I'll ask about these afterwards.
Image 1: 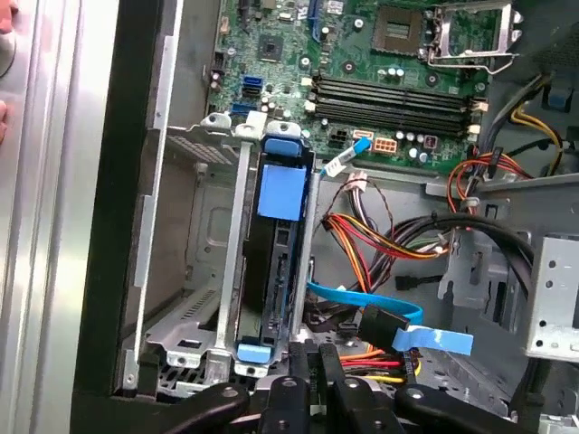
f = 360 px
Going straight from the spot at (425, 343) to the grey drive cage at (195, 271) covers 24.8 centimetres.
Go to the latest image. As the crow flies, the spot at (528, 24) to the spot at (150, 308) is 35.8 centimetres.
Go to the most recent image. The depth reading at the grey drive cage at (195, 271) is 33.8 centimetres.
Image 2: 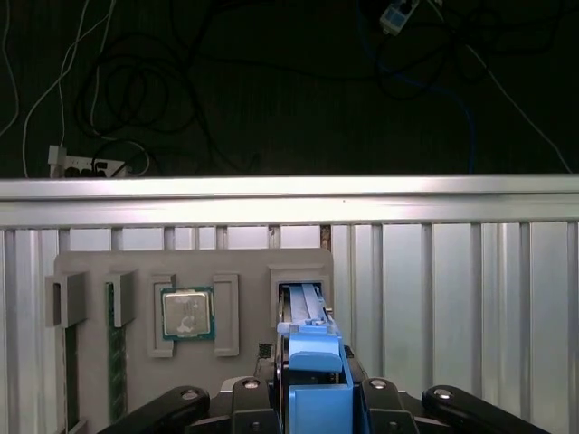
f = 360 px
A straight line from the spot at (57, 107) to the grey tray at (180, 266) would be 111.2 centimetres long.
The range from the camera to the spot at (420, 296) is 28.0 centimetres.
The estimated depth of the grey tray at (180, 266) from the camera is 26.4 centimetres.
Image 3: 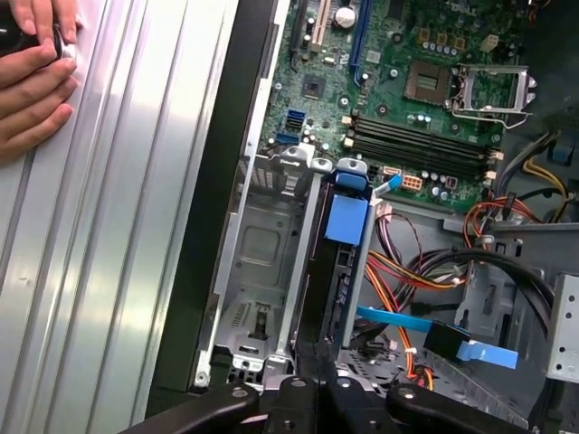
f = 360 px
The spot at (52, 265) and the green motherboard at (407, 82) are 40.0 centimetres apart.
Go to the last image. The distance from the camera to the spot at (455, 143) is 35.2 centimetres.
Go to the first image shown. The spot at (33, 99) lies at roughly 33.8 centimetres from the camera.
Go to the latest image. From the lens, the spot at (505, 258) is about 28.7 centimetres away.
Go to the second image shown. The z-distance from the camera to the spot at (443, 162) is 111.2 centimetres.
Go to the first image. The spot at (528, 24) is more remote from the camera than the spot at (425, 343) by 15.0 centimetres.
